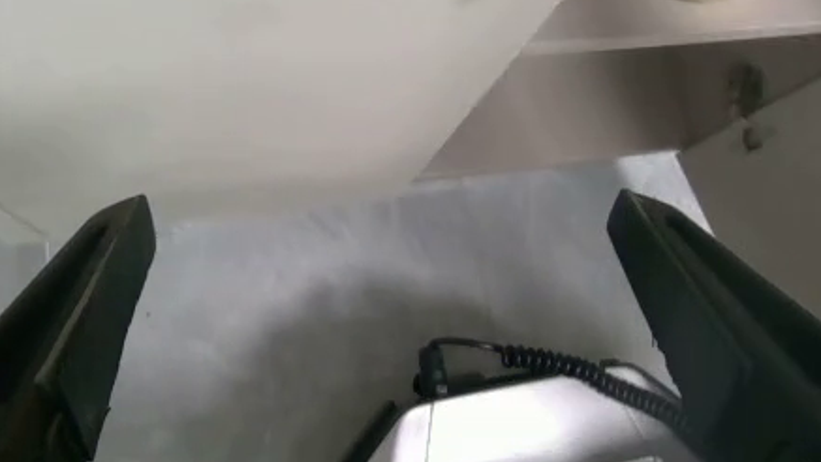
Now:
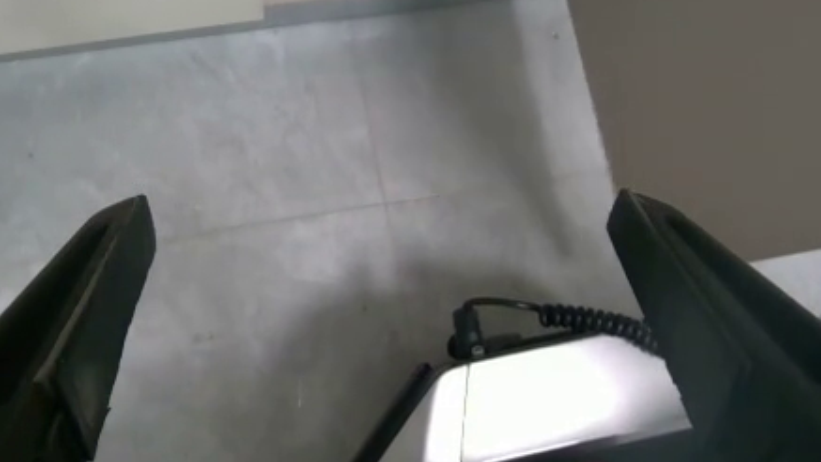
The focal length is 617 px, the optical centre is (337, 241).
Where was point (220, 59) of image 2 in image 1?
[336, 219]
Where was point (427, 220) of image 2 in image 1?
hidden
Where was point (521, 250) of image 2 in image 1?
hidden
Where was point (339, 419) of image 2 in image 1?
out of view
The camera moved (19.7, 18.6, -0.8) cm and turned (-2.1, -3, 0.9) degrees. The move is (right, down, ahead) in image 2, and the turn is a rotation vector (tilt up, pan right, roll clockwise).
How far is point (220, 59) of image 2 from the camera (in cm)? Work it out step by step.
Same point in image 1: (336, 219)
Lens distortion: small
With the camera's turn undone = (336, 219) rotated by (2.1, 3, -0.9) degrees = (368, 196)
Shift in x = 368 - 220 = 148 px
Pixels from centre = 368 - 337 = 31 px
Depth = (focal length * move right - pixels from centre * move ahead) / shift = (617 * 19.7 - 31 * (-0.8)) / 148 = (12154.9 - (-24.8)) / 148 = 12179.7 / 148 = 82.3 cm
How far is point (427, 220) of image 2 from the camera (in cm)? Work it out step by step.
Same point in image 1: hidden, so can't triangulate
Depth by eye: about 81.6 cm
